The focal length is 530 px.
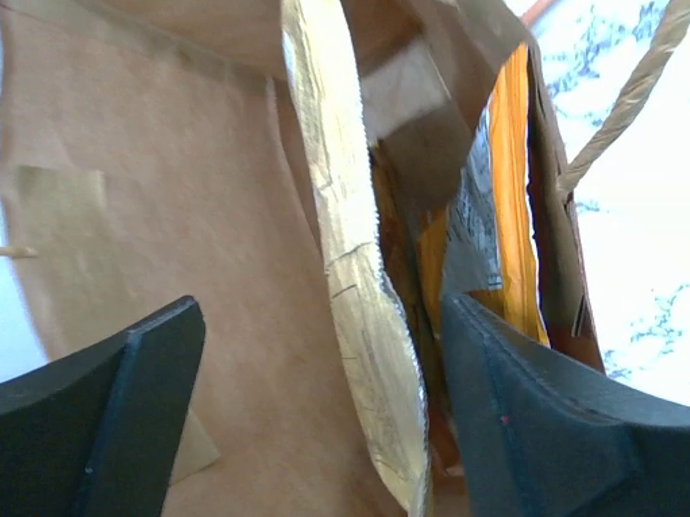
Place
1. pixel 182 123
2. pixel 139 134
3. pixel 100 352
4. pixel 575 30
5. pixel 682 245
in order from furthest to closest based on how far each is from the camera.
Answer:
pixel 575 30 → pixel 682 245 → pixel 182 123 → pixel 139 134 → pixel 100 352

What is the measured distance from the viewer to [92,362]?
9.5 cm

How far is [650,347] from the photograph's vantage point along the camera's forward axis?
0.35 m

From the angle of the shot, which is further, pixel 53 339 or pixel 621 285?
pixel 621 285

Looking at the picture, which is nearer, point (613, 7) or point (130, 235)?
point (130, 235)

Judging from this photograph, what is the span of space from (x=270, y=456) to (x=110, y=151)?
0.560ft

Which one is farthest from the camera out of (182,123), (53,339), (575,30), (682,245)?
(575,30)

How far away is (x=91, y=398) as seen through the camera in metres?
0.09

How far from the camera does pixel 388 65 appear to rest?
1.370ft

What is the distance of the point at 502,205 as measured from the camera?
14.0cm

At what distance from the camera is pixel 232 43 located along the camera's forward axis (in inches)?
12.66

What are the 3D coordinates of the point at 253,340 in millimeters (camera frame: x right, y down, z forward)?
(-52, 46, 299)

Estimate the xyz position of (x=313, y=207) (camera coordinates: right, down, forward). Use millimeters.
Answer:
(-23, -39, 397)

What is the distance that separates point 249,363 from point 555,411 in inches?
9.13

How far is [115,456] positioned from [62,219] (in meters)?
0.17

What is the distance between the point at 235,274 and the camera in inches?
12.29

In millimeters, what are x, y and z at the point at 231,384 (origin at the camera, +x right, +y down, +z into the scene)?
(-57, 63, 270)

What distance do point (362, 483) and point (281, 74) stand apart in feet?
0.92

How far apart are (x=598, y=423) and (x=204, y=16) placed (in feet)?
0.96

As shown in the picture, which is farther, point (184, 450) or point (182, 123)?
point (182, 123)

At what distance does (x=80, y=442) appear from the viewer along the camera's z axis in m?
0.08

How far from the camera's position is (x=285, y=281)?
0.35 metres

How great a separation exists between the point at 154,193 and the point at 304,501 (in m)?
0.17
